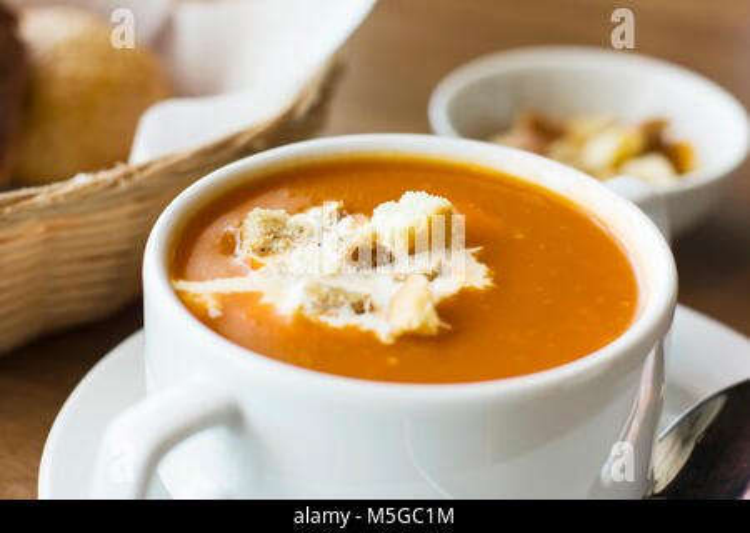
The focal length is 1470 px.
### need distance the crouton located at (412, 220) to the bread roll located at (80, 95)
Best guess: 17.2 cm.

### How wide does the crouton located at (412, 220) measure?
Probably around 1.8 cm.

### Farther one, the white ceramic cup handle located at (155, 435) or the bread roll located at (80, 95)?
The farther one is the bread roll.

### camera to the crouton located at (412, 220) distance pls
I'd estimate 32.3 cm.

